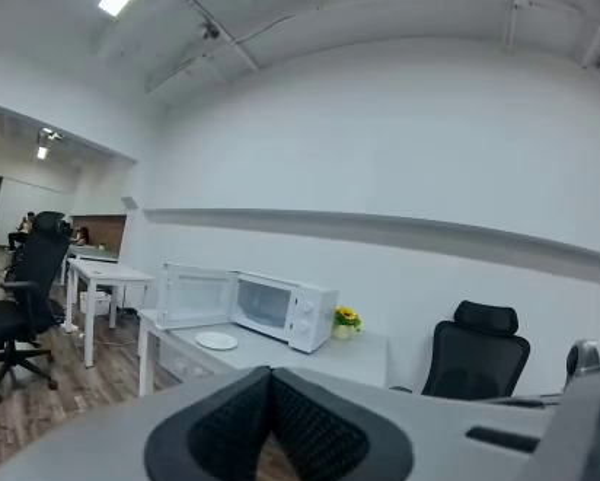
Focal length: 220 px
**Question:** Distance, the spot at pixel (83, 222) to the microwave at (280, 306)? A rough figure will do.
**Answer:** My estimate is 5.4 metres.

**Question:** Distance, the spot at pixel (166, 77) to the spot at pixel (308, 397)? A rough figure will do.
**Answer:** My estimate is 3.4 metres.

**Question:** Distance, the spot at pixel (396, 140) to the spot at pixel (321, 107)? A rough figure will do.
**Answer:** My estimate is 0.7 metres.

**Question:** Distance, the spot at pixel (361, 184) to the spot at pixel (380, 308)? A rough figure will do.
**Answer:** My estimate is 0.8 metres.

**Question:** Say which is nearer to the lens: the microwave at (280, 306) or the spot at pixel (83, 222).
**Answer:** It's the microwave at (280, 306).

